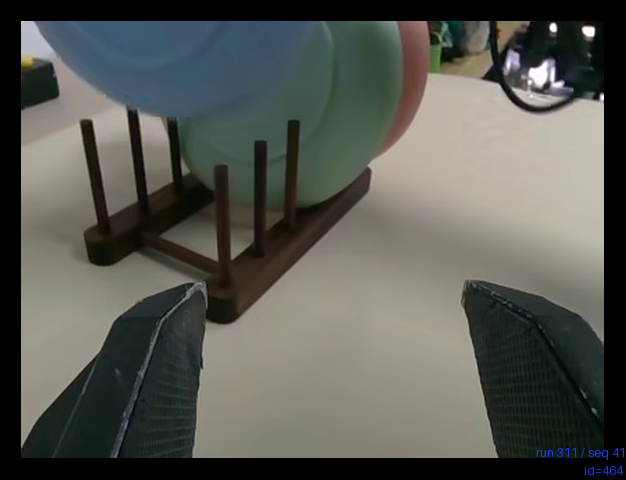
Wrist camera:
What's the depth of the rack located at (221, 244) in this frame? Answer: ~30.4 cm
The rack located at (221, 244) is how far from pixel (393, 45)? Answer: ~16.0 cm
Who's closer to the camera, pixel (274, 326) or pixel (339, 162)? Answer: Pixel (274, 326)
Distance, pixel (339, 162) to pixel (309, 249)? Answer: ~6.3 cm
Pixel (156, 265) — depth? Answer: ~34.3 cm
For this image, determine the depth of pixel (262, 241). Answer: ~34.0 cm
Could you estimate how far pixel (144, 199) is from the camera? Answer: ~37.0 cm
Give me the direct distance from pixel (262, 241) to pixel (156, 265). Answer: ~6.9 cm
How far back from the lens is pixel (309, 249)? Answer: ~36.5 cm
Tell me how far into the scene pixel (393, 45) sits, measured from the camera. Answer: ~33.8 cm
